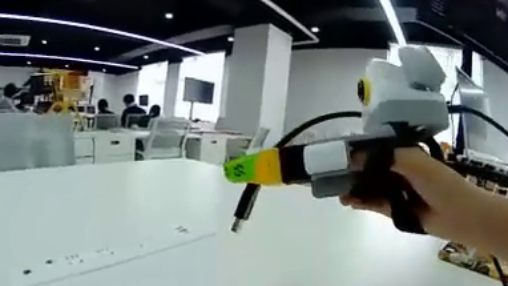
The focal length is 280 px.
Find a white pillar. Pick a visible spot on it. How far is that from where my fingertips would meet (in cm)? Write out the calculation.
Where the fingertips would meet: pixel (255, 279), depth ≈ 12.4 cm
White pillar: pixel (259, 61), depth ≈ 400.6 cm
Ahead = object depth − fingertip depth = 400.6 − 12.4 = 388.2 cm
Right of the fingertips ≈ -0.9 cm
Down from the fingertips ≈ -169.0 cm
Distance = √(ahead² + right² + down²) = √(388.2² + (-0.9)² + (-169.0)²) = 423.4 cm
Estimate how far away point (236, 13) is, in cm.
407.0
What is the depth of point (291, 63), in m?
5.30
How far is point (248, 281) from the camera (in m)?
0.28
